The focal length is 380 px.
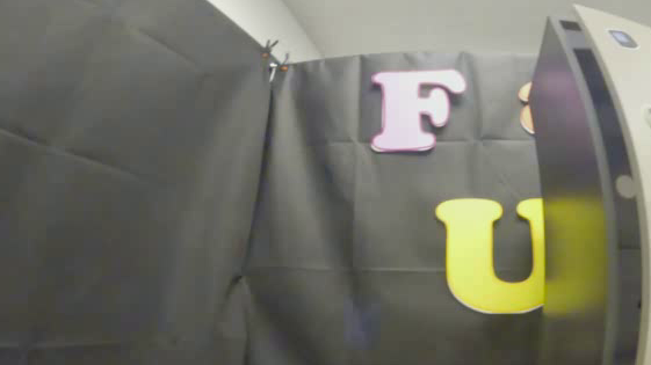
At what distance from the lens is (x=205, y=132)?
99.3cm

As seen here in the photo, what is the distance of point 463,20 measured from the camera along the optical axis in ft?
7.691

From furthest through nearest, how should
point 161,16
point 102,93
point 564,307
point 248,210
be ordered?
point 248,210
point 161,16
point 102,93
point 564,307

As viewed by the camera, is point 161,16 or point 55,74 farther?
point 161,16

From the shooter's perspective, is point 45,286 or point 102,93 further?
point 102,93

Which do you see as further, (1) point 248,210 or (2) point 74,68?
(1) point 248,210

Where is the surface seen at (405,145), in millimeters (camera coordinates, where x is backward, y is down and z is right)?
(-1078, -130, 234)

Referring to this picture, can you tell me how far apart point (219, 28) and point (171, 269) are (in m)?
0.876

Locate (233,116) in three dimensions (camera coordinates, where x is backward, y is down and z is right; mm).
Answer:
(-1121, -242, -283)

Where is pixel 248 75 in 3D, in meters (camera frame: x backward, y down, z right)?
(-1.231, -0.430, -0.263)

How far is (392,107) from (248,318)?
2.778 ft

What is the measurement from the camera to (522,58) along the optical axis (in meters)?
1.109

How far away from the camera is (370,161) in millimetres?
1087

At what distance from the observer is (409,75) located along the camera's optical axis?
118.4cm

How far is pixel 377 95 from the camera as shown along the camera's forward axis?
1.192 metres

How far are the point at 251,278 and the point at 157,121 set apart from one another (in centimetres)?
55.6

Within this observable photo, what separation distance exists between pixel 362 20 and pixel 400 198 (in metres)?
2.142

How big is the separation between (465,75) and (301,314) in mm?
996

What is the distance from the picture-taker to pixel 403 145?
108.1 cm

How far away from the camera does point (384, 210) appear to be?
1.005m

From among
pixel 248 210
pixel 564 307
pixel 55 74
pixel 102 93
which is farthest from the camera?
pixel 248 210

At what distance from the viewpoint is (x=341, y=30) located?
106.89 inches

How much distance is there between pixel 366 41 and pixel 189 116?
2256 mm
